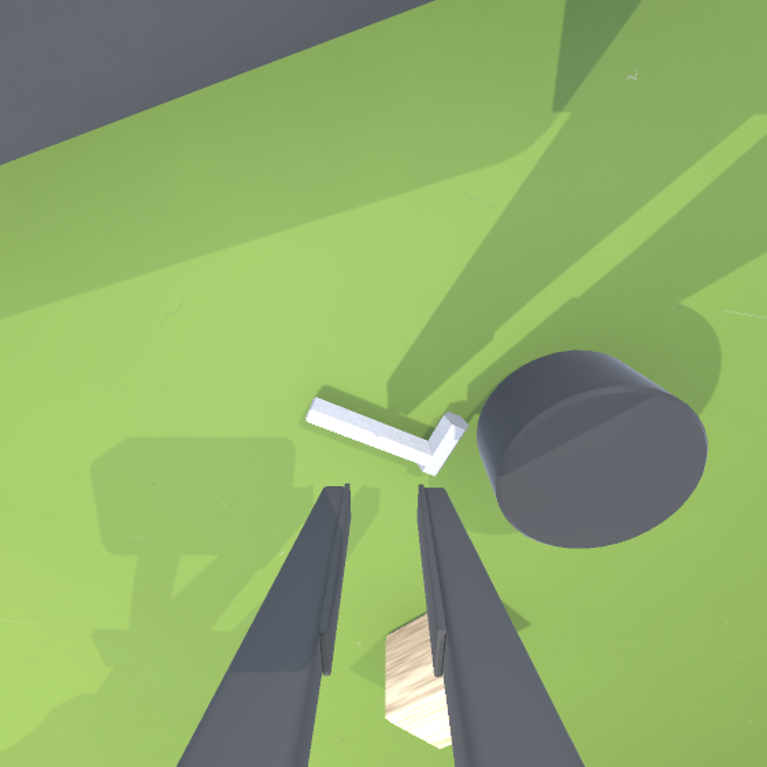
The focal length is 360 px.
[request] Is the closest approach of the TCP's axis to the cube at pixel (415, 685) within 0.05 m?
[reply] No
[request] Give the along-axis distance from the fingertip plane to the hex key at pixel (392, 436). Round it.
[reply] Roughly 0.02 m
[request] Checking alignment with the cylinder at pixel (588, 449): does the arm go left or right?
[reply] Right
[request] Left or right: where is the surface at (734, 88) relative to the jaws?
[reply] Right
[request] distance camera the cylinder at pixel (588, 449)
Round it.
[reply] Roughly 0.09 m
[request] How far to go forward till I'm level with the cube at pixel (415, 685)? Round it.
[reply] Roughly 0.01 m
